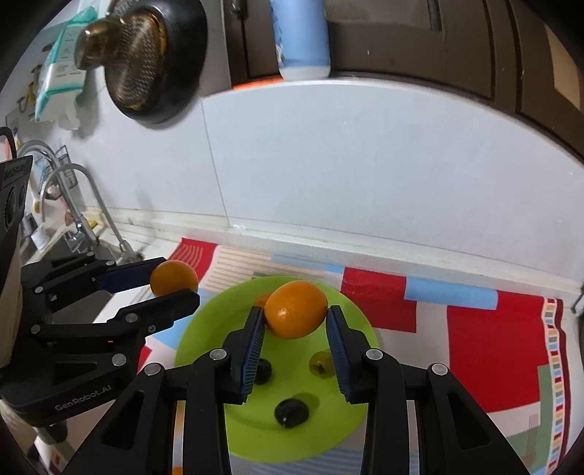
Input: Would the bigger orange at pixel (295, 310) go between two walls 4.5 cm apart?
Output: Yes.
Input: Please report the distance between the lens and the metal tap at pixel (128, 254). (Unit: cm) Leave out the unit.
Output: 35.7
Input: Which sits closer to the camera, the bigger orange at pixel (295, 310) or the green plate, in this frame?
Output: bigger orange
